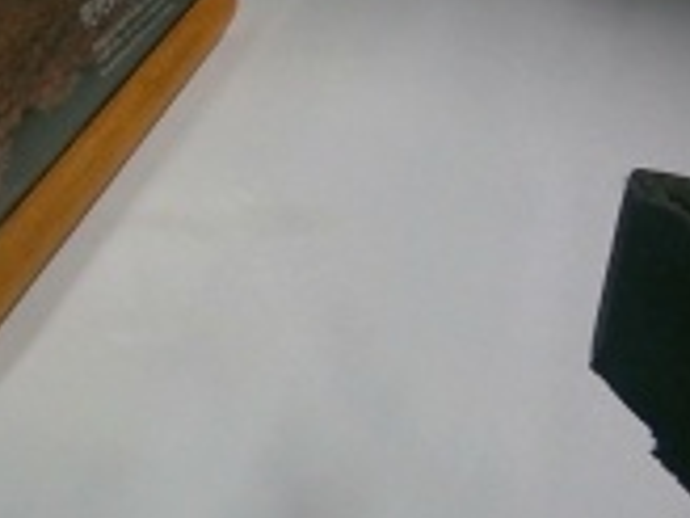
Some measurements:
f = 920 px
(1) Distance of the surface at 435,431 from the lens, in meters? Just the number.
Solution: 0.201
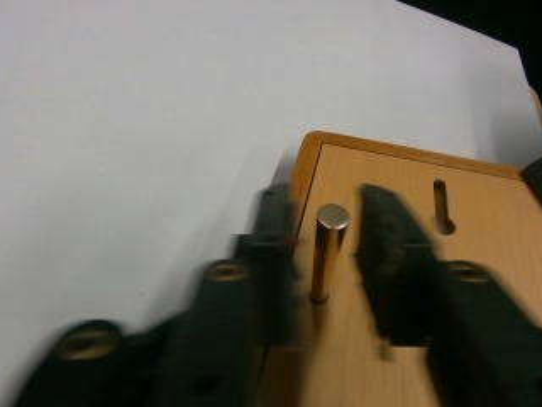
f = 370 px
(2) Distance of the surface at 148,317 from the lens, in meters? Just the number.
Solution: 0.127
